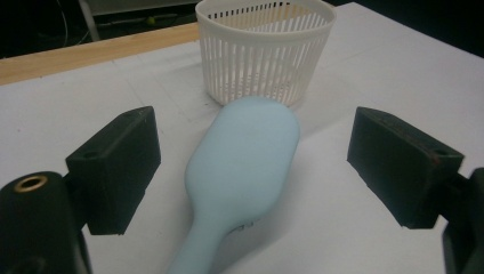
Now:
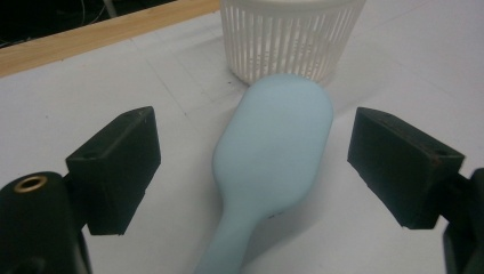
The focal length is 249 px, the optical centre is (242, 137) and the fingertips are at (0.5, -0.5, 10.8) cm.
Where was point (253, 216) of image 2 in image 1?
[222, 225]
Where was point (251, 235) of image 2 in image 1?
[220, 244]
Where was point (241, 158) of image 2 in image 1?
[213, 170]
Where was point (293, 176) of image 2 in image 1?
[262, 187]
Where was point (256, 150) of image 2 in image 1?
[227, 163]
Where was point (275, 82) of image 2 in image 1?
[248, 103]
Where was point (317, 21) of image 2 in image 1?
[285, 51]
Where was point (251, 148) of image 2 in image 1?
[223, 162]
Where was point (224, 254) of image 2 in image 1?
[191, 262]
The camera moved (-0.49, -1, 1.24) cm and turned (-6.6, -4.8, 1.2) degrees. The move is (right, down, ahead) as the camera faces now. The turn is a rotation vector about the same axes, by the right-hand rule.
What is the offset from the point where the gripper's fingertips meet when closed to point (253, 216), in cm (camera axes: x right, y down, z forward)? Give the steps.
In image 1: (222, 225)
Lens distortion: small
Without the rotation = (222, 225) rotated by (6.6, 4.8, -1.2) degrees = (245, 194)
Parallax in y = 194 − 216 = -22 px
Pixels from centre = 194 − 137 = 57 px
Depth = (focal length × move down − pixels from centre × move ahead) / parallax = (249 × (-1) − 57 × 1.24) / (-22) = (-249 − 70.68) / (-22) = -319.68 / (-22) = 14.5 cm
Right of the camera = (x − centre x) × depth / focal length = (253 − 242) × 14.5 / 249 = 0.6 cm
Down from the camera = (y − centre y) × depth / focal length = (216 − 137) × 14.5 / 249 = 4.6 cm
From the fingertips = (right, down, depth) − fingertips = (0.6, 4.6, 14.5) − (0.5, -0.5, 10.8) = (0.1, 5.1, 3.7) cm
If I closed now, would that point be between the fingertips? no
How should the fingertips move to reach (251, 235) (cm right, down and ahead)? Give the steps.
In image 1: (220, 244)
Lens distortion: small
Without the rotation = (220, 244) rotated by (6.6, 4.8, -1.2) degrees = (243, 211)
Parallax in y = 211 − 235 = -24 px
Pixels from centre = 211 − 137 = 74 px
Depth = (focal length × move down − pixels from centre × move ahead) / parallax = (249 × (-1) − 74 × 1.24) / (-24) = (-249 − 91.76) / (-24) = -340.76 / (-24) = 14.2 cm
Right of the camera = (x − centre x) × depth / focal length = (251 − 242) × 14.2 / 249 = 0.5 cm
Down from the camera = (y − centre y) × depth / focal length = (235 − 137) × 14.2 / 249 = 5.6 cm
From the fingertips = (right, down, depth) − fingertips = (0.5, 5.6, 14.2) − (0.5, -0.5, 10.8) = (0.0, 6.1, 3.4) cm
If I closed now, would that point be between the fingertips? no
